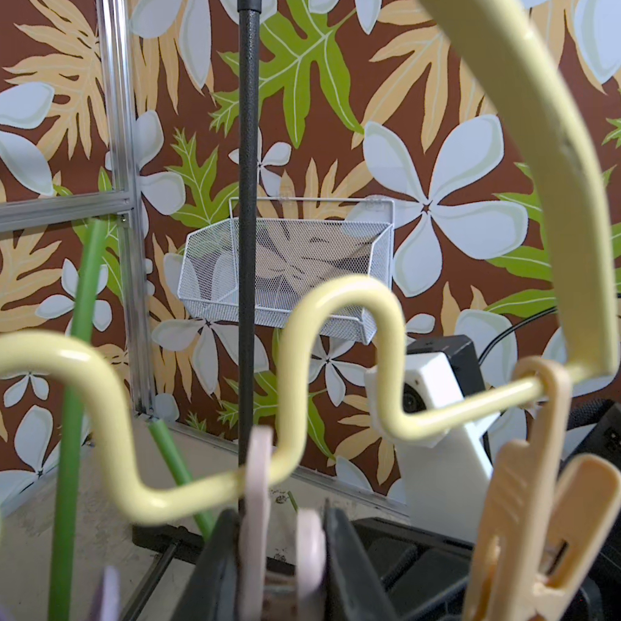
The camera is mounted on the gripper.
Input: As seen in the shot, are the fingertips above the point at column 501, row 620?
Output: yes
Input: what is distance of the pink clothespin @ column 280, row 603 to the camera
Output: 3.1 inches
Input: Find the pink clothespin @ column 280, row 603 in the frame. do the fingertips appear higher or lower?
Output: higher
